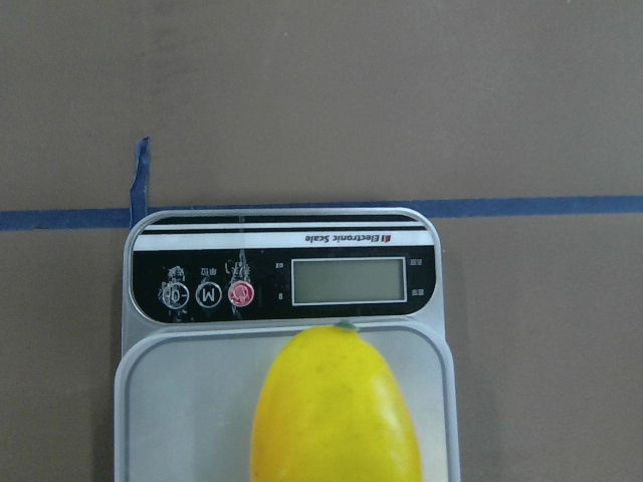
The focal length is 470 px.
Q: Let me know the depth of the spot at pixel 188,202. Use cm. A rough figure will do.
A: 23 cm
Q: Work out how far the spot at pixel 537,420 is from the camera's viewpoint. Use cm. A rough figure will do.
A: 24 cm
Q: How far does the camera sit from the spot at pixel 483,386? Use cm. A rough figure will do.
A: 24 cm
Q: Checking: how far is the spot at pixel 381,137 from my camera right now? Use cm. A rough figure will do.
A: 25 cm
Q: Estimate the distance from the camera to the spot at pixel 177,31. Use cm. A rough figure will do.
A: 24 cm
